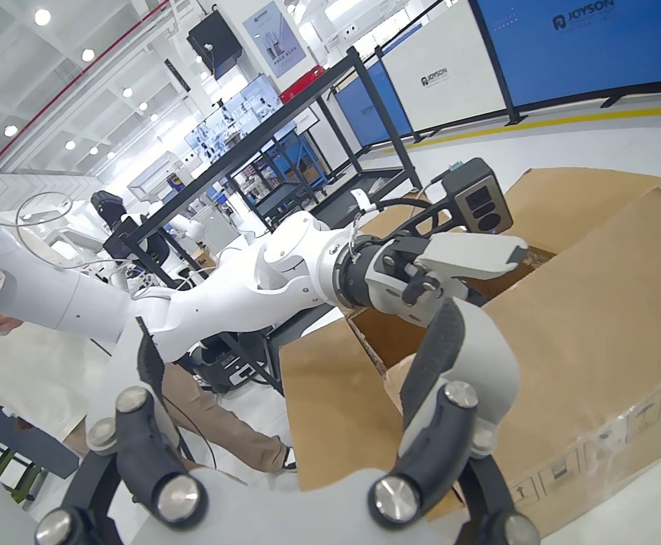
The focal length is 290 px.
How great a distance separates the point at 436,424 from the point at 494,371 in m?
0.023

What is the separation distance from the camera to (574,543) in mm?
252

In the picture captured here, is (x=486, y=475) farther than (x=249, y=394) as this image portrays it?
No

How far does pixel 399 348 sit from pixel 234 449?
0.860 m

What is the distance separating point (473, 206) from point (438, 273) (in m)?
0.109

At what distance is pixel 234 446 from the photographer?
1008 mm

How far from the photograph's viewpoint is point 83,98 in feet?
13.191

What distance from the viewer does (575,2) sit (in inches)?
67.98

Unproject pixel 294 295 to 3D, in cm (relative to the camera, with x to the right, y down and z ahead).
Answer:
(-4.2, 2.9, 32.7)

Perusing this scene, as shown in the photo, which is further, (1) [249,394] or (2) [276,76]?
(2) [276,76]

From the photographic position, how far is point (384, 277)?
22.0cm

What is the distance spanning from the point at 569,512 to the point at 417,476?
326 mm

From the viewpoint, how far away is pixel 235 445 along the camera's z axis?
39.60 inches

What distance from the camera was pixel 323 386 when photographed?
1.132 ft

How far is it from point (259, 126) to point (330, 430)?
2.416 feet

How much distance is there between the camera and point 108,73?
4.031 metres

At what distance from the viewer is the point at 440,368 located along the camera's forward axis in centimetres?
8.0

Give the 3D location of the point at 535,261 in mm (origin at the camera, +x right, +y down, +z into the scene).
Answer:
(246, -11, 362)

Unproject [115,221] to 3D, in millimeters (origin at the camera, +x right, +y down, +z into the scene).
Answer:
(-1092, -255, 1369)

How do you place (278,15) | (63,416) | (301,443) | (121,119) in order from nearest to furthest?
(301,443), (63,416), (278,15), (121,119)

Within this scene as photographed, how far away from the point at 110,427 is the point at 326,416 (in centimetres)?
27.1

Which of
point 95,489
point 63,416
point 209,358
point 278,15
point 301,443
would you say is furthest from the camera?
point 278,15

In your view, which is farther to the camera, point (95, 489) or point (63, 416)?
point (63, 416)
